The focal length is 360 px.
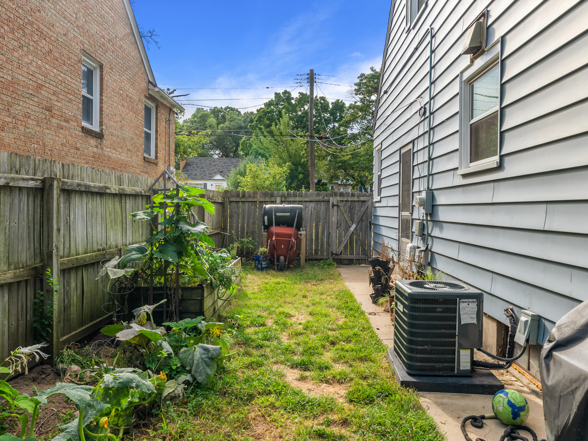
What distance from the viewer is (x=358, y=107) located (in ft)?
82.1

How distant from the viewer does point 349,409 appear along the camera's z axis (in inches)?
94.5

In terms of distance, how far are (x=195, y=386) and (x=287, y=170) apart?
21.7m

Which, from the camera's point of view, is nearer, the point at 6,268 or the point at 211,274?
the point at 6,268

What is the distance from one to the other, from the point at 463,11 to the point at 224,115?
2042 inches

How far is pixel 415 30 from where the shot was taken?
5611 millimetres

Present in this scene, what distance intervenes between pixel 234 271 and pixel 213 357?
6.06ft

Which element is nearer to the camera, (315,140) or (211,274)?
(211,274)

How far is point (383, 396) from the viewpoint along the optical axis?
2536mm

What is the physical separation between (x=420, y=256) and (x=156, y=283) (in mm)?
3371

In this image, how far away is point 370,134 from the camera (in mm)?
24847

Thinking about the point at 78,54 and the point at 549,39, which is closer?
the point at 549,39

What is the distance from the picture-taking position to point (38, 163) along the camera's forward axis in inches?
111

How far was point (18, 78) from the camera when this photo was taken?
541 cm

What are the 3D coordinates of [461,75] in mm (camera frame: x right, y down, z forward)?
(1796, -1553, 3870)

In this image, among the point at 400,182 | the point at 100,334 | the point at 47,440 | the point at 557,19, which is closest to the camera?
the point at 47,440

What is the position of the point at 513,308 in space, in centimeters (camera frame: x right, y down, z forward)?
(170, 68, 279)

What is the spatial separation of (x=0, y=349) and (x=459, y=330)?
10.5ft

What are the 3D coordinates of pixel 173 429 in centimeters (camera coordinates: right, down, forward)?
(-72, 124, 215)

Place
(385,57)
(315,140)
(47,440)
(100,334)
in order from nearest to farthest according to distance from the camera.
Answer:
(47,440) → (100,334) → (385,57) → (315,140)

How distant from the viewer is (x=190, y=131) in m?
31.6

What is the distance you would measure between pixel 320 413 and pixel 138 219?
2.36 meters

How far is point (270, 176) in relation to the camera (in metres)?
20.1
